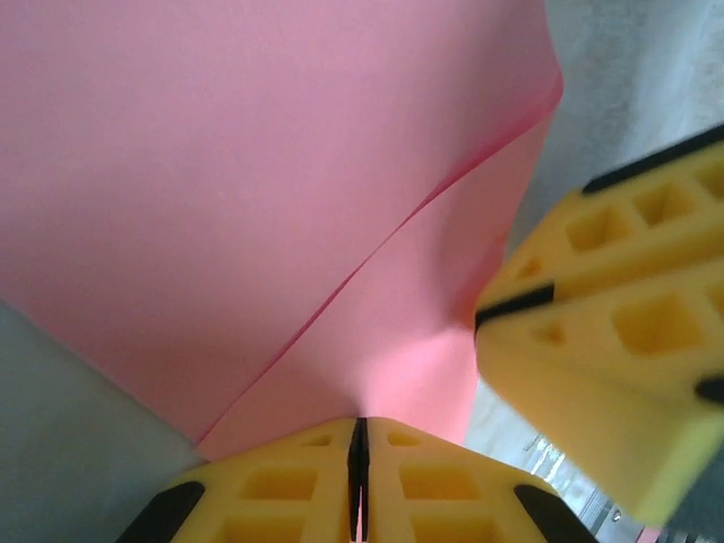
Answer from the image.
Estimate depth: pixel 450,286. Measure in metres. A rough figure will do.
Roughly 0.10 metres.

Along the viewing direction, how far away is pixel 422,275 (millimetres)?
Roughly 92 millimetres.

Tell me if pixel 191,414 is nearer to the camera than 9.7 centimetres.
Yes.

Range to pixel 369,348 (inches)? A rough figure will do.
Roughly 3 inches.

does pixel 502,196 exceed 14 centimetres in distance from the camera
No.

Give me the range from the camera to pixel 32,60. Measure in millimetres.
Roughly 42 millimetres.

